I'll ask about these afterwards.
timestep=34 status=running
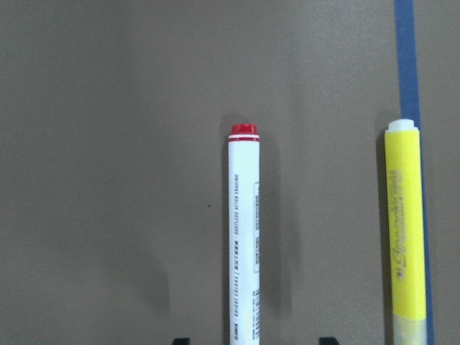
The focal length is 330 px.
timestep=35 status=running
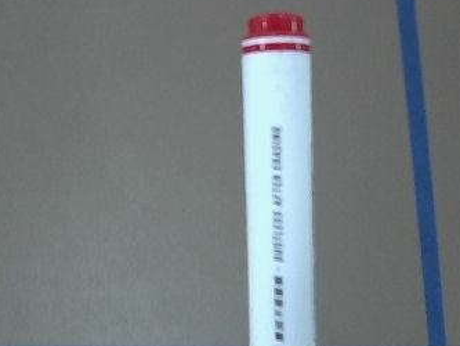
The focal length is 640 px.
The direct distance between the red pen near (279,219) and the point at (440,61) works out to 27 cm.
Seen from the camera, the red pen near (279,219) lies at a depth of 12 cm.
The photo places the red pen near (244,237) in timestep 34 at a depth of 16 cm.
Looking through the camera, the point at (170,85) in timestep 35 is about 40 cm away.
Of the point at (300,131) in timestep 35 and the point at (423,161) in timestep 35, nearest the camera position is the point at (300,131) in timestep 35.
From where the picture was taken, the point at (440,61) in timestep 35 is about 36 cm away.
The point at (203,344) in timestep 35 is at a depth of 44 cm.
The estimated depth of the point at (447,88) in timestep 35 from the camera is 36 cm.
